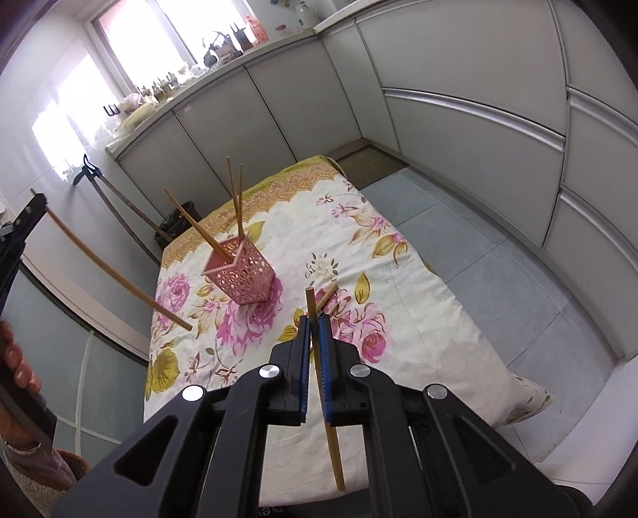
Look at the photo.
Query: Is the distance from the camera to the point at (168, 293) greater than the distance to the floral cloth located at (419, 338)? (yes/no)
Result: Yes
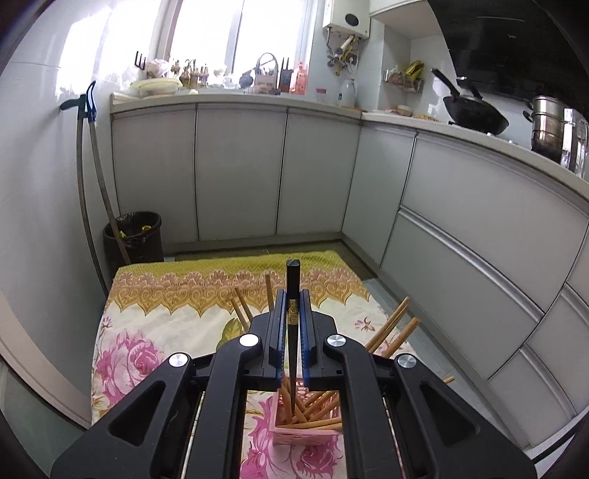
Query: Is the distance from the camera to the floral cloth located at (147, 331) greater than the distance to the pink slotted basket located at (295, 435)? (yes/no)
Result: Yes
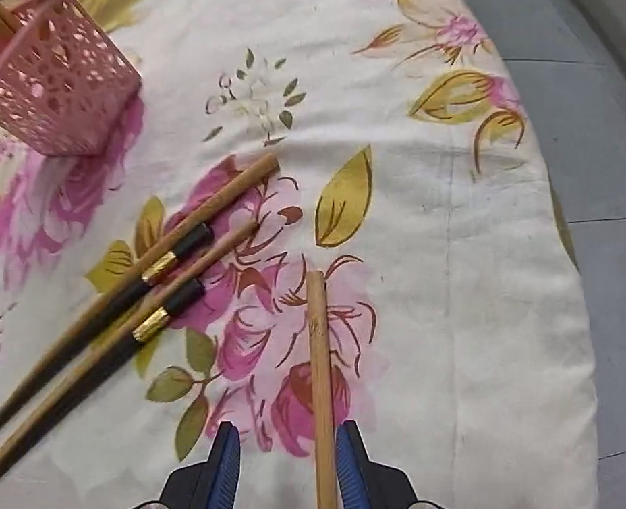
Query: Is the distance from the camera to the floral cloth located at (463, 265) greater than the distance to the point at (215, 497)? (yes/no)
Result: Yes
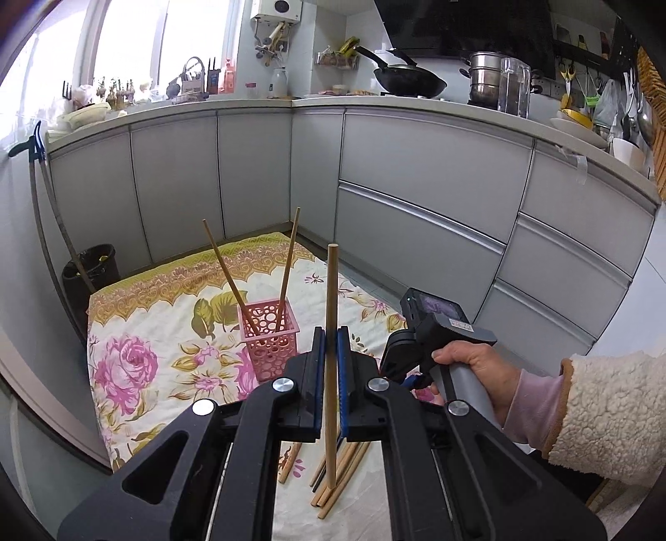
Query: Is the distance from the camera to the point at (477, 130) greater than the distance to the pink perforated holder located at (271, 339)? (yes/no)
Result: Yes
